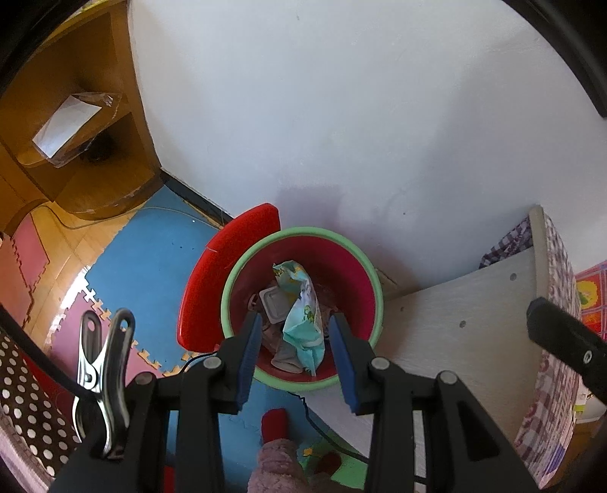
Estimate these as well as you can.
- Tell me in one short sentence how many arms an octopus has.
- An octopus has eight arms.
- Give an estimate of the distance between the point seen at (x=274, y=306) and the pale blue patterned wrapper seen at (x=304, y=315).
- 0.148 metres
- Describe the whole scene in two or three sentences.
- The view looks down past black gripper parts at a round bin with a green rim and some rubbish inside, standing in the corner of a room. Colourful foam mats cover part of the wooden floor, with a wooden shelf unit at the upper left and a pale panel beside checked fabric on the right. Someone's legs and feet are partly visible at the bottom.
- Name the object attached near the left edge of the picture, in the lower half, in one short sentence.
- It is a metal spring clamp or clip with black-coated handles or grips.
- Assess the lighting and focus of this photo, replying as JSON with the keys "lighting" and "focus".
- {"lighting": "bright enough to see clearly, with soft shadows on the wall", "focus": "mostly sharp"}
